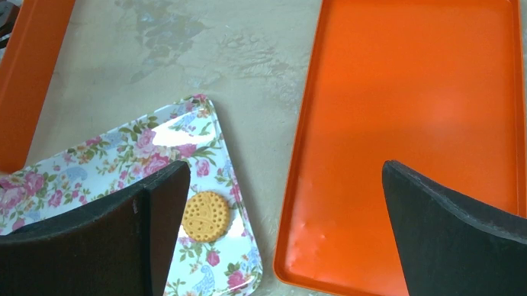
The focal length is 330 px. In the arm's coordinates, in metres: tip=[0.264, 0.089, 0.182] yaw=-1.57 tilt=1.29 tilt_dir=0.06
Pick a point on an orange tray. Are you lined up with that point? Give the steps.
Orange tray: pixel (413, 101)
Spot straight below the gripper: (327, 219)
Gap right in the image: about 0.092 m
Gap up in the image: about 0.110 m
Image right, in the arm's axes = (cos(yaw), sin(yaw)) = (cos(-1.57), sin(-1.57)) = (0.001, -1.000)
Image up, in the arm's axes = (-sin(yaw), cos(yaw)) = (1.000, 0.001)
Move = gap right * image right + gap up * image up = 0.092 * (0.001, -1.000) + 0.110 * (1.000, 0.001) = (0.110, -0.092) m
Goal = tip + move = (0.264, 0.089) + (0.110, -0.092) = (0.374, -0.003) m
Distance to move = sqrt(0.110^2 + (-0.092)^2) = 0.143 m
Lined up (within 0.02 m)? 0.143 >= 0.02, so no
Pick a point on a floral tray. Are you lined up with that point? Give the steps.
Floral tray: pixel (216, 269)
Spot straight below the gripper: (327, 219)
Gap right in the image: about -0.105 m
Gap up in the image: about -0.043 m
Image right, in the arm's axes = (cos(yaw), sin(yaw)) = (cos(-1.57), sin(-1.57)) = (0.001, -1.000)
Image up, in the arm's axes = (-sin(yaw), cos(yaw)) = (1.000, 0.001)
Move = gap right * image right + gap up * image up = -0.105 * (0.001, -1.000) + (-0.043) * (1.000, 0.001) = (-0.043, 0.105) m
Goal = tip + move = (0.264, 0.089) + (-0.043, 0.105) = (0.221, 0.194) m
Distance to move = sqrt((-0.043)^2 + 0.105^2) = 0.113 m
Lined up (within 0.02 m)? 0.113 >= 0.02, so no
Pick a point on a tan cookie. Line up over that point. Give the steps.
Tan cookie: pixel (207, 216)
Spot straight below the gripper: (327, 219)
Gap right in the image: about -0.112 m
Gap up in the image: about 0.004 m
Image right, in the arm's axes = (cos(yaw), sin(yaw)) = (cos(-1.57), sin(-1.57)) = (0.001, -1.000)
Image up, in the arm's axes = (-sin(yaw), cos(yaw)) = (1.000, 0.001)
Move = gap right * image right + gap up * image up = -0.112 * (0.001, -1.000) + 0.004 * (1.000, 0.001) = (0.004, 0.112) m
Goal = tip + move = (0.264, 0.089) + (0.004, 0.112) = (0.268, 0.201) m
Distance to move = sqrt(0.004^2 + 0.112^2) = 0.112 m
Already lined up (within 0.02 m)? 0.112 >= 0.02, so no
